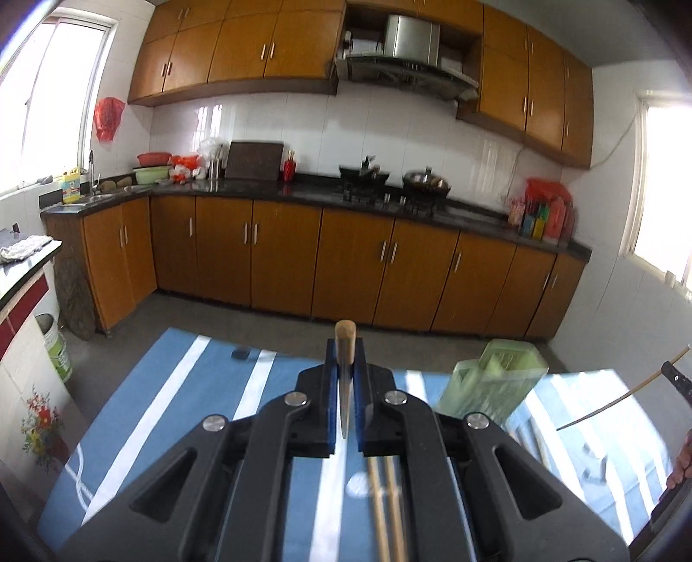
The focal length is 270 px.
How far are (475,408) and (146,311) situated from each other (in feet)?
6.134

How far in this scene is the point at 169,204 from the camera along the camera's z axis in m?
1.355

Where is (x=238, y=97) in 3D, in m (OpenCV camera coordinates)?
(-0.830, -1.435, 1.579)

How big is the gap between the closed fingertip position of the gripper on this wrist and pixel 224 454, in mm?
85

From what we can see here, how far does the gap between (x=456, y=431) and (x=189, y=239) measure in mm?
1742

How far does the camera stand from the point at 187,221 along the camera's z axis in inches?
55.21

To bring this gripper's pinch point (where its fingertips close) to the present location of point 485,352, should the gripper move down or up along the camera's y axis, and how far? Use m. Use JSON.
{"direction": "down", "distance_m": 0.068}

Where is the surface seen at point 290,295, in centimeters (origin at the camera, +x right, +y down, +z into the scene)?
(-33.1, 8.2, 159.6)

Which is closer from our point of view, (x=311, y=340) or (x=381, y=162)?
(x=311, y=340)

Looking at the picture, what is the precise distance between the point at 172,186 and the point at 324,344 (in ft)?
4.726

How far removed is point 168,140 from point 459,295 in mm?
2617

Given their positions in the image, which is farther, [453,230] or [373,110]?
[373,110]

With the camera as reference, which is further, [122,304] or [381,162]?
[381,162]

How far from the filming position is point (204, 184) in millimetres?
1521

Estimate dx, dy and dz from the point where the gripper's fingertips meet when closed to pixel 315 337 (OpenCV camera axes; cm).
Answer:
(-17.5, 29.4, 143.2)

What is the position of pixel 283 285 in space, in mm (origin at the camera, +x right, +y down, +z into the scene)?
(-372, 16, 1564)

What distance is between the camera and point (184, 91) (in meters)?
1.267

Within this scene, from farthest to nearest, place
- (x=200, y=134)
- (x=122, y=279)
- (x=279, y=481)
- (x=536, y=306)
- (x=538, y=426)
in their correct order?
(x=200, y=134) > (x=536, y=306) > (x=122, y=279) > (x=538, y=426) > (x=279, y=481)

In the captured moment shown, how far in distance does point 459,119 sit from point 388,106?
54.9 centimetres

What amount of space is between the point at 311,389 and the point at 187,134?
2.435 meters

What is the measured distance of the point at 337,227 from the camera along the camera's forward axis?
4.614ft

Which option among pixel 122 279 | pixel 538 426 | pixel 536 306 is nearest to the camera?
pixel 538 426

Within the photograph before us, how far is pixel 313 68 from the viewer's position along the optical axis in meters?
1.195

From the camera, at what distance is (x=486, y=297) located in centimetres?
155.6

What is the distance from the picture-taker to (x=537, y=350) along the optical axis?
65.50 inches

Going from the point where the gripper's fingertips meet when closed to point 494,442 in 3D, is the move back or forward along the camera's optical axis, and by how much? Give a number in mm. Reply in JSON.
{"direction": "back", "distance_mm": 79}

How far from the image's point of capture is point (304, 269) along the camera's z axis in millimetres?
1516
